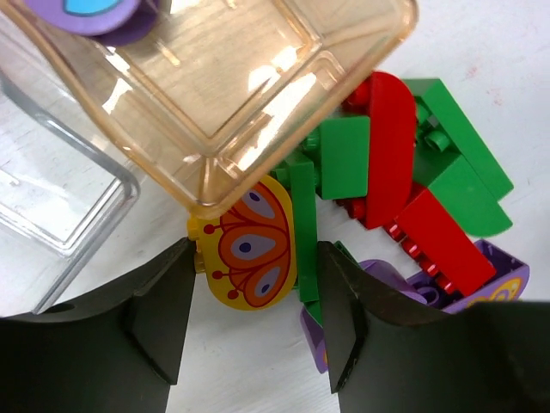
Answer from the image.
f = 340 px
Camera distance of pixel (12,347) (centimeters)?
5cm
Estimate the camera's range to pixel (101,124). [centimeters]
9cm
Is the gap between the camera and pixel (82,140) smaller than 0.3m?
Yes
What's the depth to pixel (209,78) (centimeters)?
14cm
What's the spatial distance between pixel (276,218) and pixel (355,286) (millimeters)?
50mm
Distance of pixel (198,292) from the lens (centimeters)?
18cm
